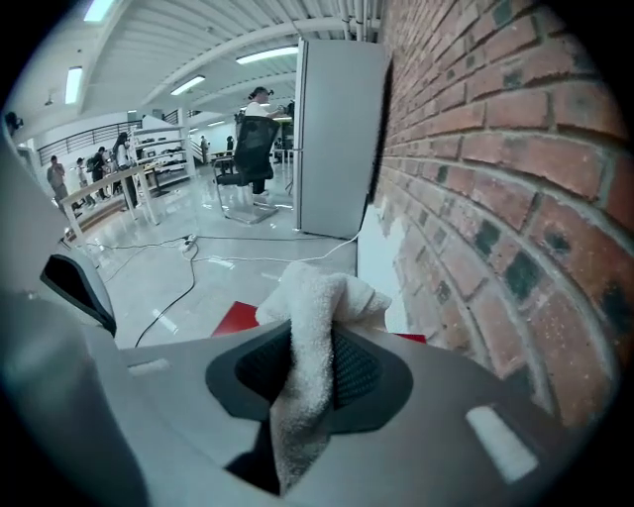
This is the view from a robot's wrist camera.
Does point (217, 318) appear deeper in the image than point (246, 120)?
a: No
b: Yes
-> a
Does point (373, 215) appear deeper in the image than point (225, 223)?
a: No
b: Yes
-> a
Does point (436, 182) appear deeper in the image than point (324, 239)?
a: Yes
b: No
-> b
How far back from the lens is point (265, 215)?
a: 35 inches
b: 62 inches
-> b
